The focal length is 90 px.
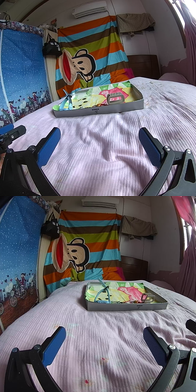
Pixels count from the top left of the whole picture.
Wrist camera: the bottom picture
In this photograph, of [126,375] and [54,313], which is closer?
[126,375]

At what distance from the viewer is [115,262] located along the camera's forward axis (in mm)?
1558

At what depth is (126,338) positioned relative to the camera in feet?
0.667

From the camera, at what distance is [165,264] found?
1.226 m

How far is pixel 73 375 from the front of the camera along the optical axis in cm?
9.2

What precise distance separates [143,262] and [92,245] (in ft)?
3.515

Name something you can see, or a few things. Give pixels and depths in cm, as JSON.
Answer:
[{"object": "grey tray", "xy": [127, 307], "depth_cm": 30.4}]

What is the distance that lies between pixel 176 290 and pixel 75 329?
1.363 metres

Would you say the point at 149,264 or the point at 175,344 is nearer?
the point at 175,344

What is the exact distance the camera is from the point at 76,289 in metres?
0.407

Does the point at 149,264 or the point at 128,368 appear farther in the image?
the point at 149,264

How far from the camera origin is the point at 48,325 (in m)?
0.166

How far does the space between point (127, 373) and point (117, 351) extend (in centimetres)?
5.5

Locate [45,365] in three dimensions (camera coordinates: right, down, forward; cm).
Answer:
(-4.4, 5.5, 4.8)

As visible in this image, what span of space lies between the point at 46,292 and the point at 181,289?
2009 millimetres

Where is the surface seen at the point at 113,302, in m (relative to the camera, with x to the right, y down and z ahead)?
(0.063, 0.032, 0.368)

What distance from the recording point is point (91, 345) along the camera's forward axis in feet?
0.506

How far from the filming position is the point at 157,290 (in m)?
0.524
